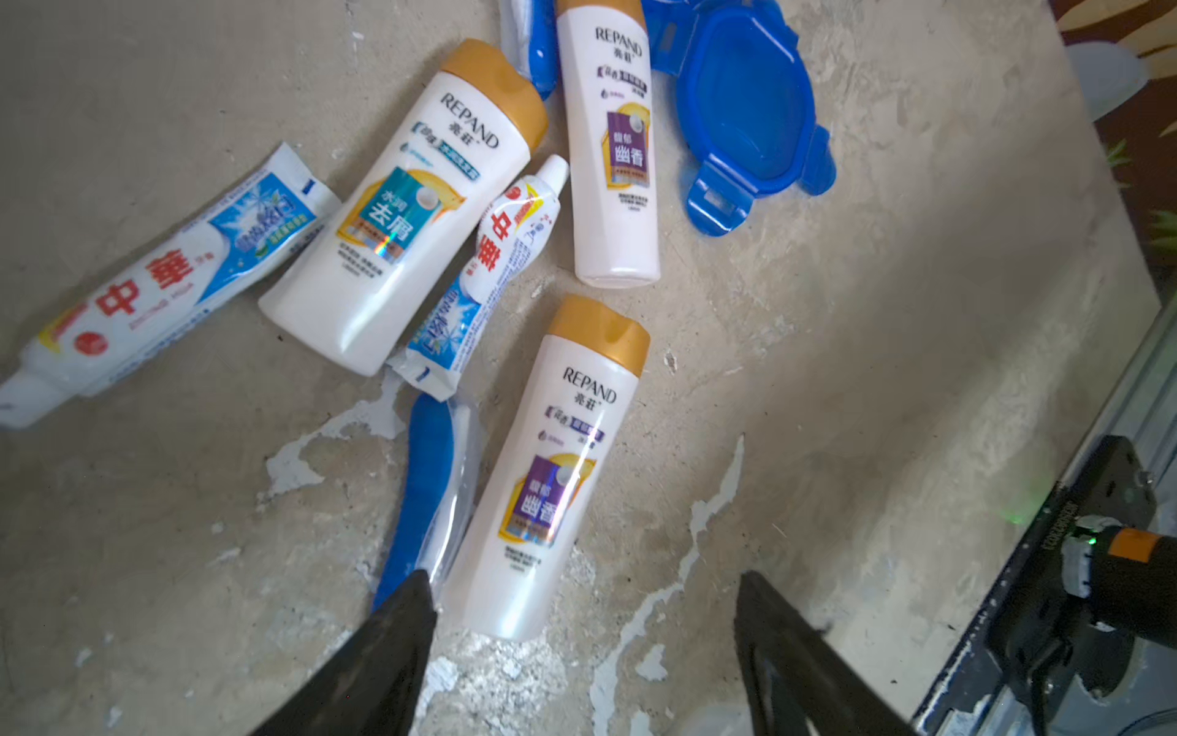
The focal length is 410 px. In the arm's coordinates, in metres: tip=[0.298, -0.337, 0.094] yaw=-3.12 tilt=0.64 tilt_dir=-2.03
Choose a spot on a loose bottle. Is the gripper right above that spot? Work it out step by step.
Loose bottle: pixel (547, 471)
Going straight down, the gripper lands at: (535, 531)
Gap right in the picture ≈ 0.004 m
Gap up in the picture ≈ 0.019 m
Picture right, in the arm's axes = (cos(yaw), sin(yaw)) = (cos(-3.12), sin(-3.12)) = (-1.000, -0.022)
Picture up, in the arm's axes = (-sin(yaw), cos(yaw)) = (0.022, -1.000)
Move = gap right × picture right + gap up × picture up = 0.004 × (-1.000, -0.022) + 0.019 × (0.022, -1.000) = (-0.004, -0.019) m
New position = tip + move = (0.298, -0.337) + (-0.004, -0.019) = (0.294, -0.356) m
Distance to move = √((-0.004)² + (-0.019)²) = 0.019 m
Lined up (within 0.02 m)? 0.019 < 0.02, so yes
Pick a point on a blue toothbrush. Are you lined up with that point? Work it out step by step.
Blue toothbrush: pixel (424, 490)
Going straight down, the gripper lands at: (535, 531)
Gap right in the picture ≈ -0.038 m
Gap up in the picture ≈ 0.013 m
Picture right, in the arm's axes = (cos(yaw), sin(yaw)) = (cos(-3.12), sin(-3.12)) = (-1.000, -0.022)
Picture up, in the arm's axes = (-sin(yaw), cos(yaw)) = (0.022, -1.000)
Move = gap right × picture right + gap up × picture up = -0.038 × (-1.000, -0.022) + 0.013 × (0.022, -1.000) = (0.038, -0.012) m
New position = tip + move = (0.298, -0.337) + (0.038, -0.012) = (0.336, -0.349) m
Distance to move = √(0.038² + (-0.012)²) = 0.040 m
Lined up (within 0.02 m)? 0.040 ≥ 0.02, so no
